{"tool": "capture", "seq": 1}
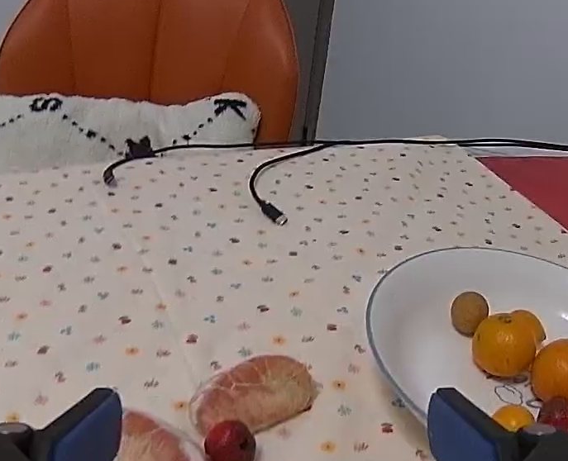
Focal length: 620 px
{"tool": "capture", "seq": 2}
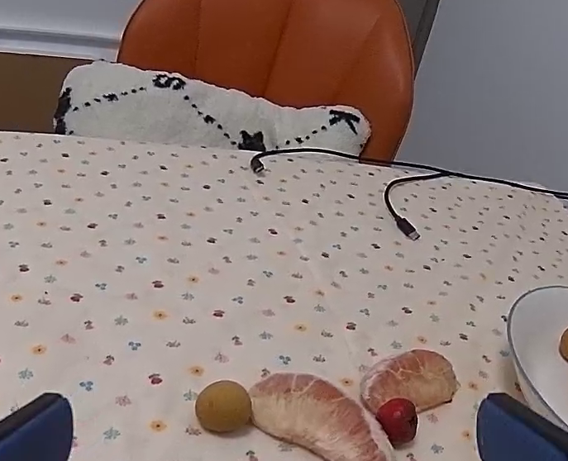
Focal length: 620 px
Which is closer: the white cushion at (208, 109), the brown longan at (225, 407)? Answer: The brown longan
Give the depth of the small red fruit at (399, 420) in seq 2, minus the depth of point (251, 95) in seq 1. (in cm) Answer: -60.3 centimeters
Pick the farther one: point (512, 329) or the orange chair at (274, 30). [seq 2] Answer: The orange chair at (274, 30)
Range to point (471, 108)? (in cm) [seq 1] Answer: 135.8 centimeters
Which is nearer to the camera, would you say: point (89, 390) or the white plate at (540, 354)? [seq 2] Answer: Point (89, 390)
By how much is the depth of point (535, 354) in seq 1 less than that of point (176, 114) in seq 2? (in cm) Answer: 55.3 centimeters
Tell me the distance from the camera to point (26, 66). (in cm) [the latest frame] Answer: 154.8 centimeters
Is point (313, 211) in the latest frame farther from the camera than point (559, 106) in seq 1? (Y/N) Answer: N
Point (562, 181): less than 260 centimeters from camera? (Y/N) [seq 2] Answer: Y
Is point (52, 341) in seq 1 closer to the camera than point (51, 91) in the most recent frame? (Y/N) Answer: Y
